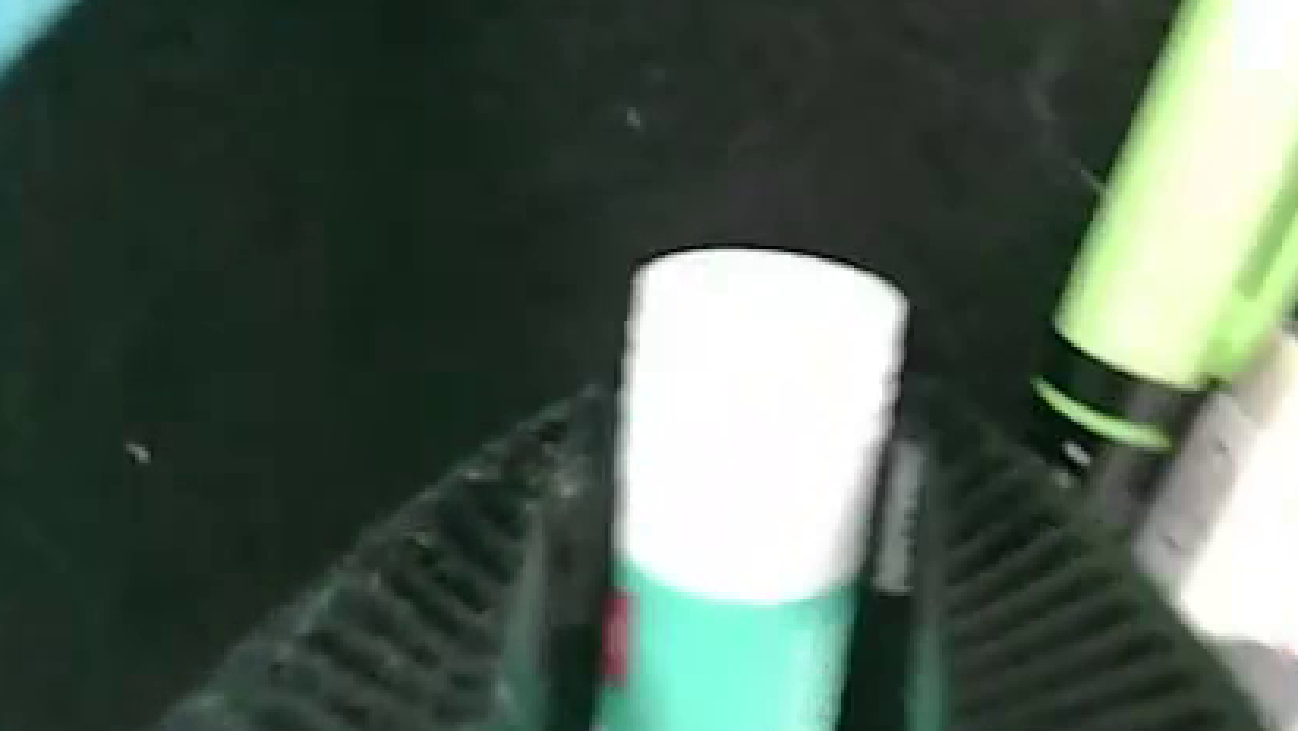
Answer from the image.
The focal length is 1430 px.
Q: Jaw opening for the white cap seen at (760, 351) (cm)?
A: 2.1 cm
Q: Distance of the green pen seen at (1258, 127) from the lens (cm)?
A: 11.2 cm
